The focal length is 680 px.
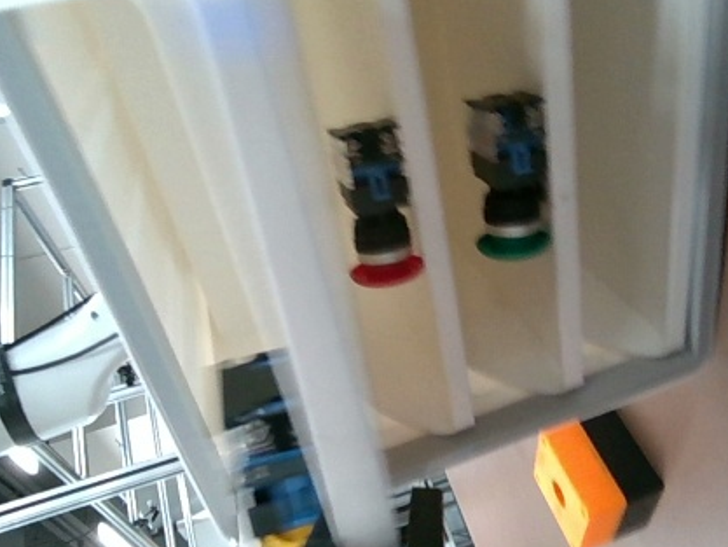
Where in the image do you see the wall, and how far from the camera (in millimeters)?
(306, 378), 119 millimeters

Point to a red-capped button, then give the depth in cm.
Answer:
(379,212), 32.5 cm

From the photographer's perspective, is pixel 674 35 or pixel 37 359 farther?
pixel 37 359

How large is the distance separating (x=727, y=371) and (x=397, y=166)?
22.3 cm

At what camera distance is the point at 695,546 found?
1.476 feet

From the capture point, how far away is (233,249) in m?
0.363

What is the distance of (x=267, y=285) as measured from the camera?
112 millimetres

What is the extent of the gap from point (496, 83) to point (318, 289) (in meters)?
0.235

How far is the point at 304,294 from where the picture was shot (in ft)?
0.372

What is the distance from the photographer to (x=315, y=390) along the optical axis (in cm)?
12.0

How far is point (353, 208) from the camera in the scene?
1.067 feet

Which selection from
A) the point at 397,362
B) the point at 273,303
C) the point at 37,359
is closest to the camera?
the point at 273,303

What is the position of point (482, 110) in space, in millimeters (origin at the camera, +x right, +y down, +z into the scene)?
(55, -75, 311)

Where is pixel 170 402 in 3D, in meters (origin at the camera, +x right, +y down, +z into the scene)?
(-0.085, 0.057, 0.304)

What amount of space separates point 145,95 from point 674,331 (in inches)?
11.74

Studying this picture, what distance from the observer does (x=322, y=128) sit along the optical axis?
331 millimetres

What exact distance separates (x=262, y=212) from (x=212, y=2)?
3.1 centimetres

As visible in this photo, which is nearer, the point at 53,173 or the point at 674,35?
the point at 53,173

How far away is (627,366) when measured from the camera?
380 millimetres
